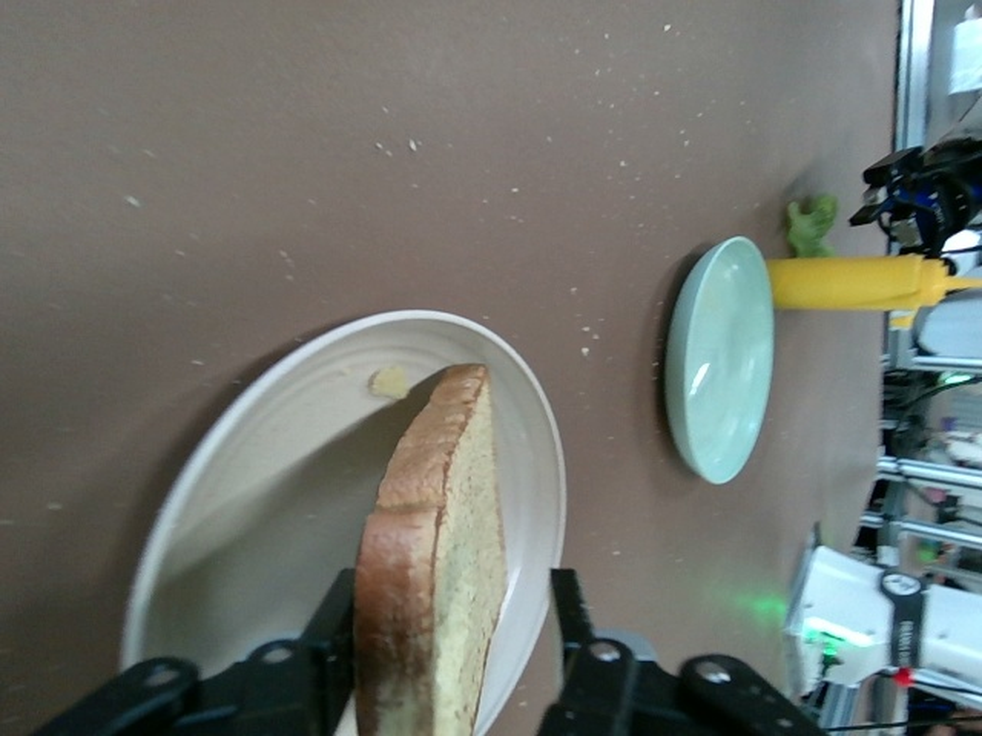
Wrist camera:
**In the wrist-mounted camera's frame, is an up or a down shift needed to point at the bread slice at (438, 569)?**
Up.

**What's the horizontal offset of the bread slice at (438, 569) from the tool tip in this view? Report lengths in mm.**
3 millimetres to the left.

